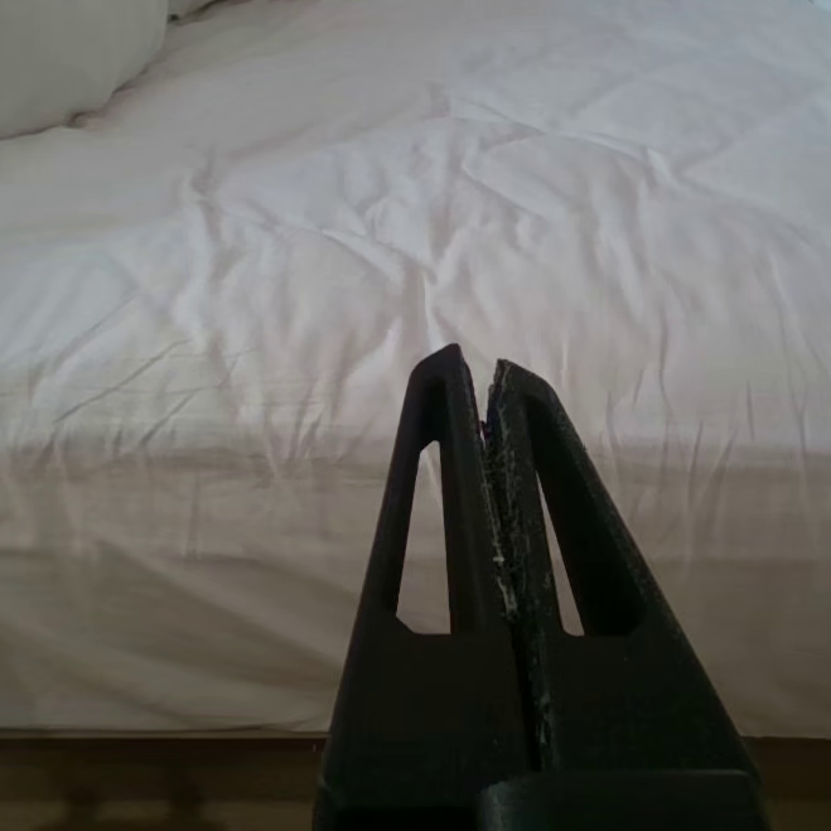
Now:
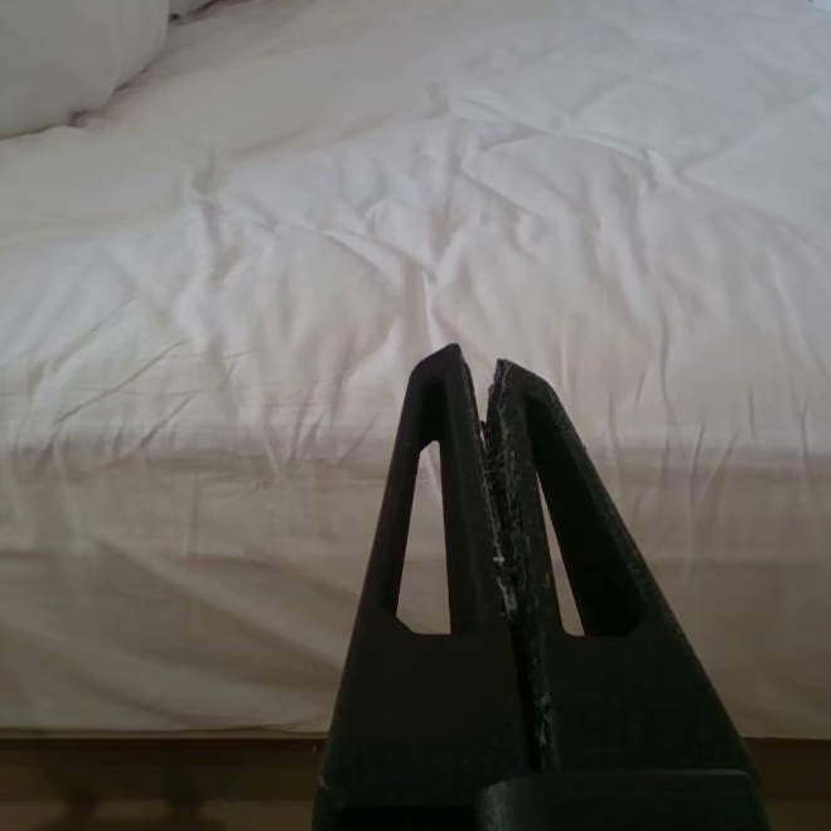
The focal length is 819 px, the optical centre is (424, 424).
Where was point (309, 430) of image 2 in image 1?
[309, 429]
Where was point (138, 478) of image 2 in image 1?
[137, 477]
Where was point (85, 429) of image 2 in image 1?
[85, 428]
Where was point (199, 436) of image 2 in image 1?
[199, 436]
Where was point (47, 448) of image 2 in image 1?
[47, 447]
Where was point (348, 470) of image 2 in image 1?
[347, 470]
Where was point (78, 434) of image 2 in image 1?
[78, 433]
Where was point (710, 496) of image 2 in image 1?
[709, 494]
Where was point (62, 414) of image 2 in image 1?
[62, 413]
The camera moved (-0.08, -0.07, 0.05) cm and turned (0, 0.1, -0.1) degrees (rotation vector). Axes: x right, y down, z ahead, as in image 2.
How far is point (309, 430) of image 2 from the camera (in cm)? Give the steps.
Match in image 1: (309, 429)
Lens distortion: small
Corrected for the turn = (309, 429) rotated by (0, -0.1, 0.1) degrees = (308, 429)
Parallax in x = 308 - 309 = -1 px, too small to triangulate
Depth by eye ≈ 41.5 cm
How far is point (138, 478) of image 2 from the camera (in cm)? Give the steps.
Match in image 1: (137, 477)
Lens distortion: small
Corrected for the turn = (137, 477) rotated by (0, -0.1, 0.1) degrees = (135, 477)
Parallax in x = 135 - 138 = -3 px, too small to triangulate
Depth by eye ≈ 42.7 cm
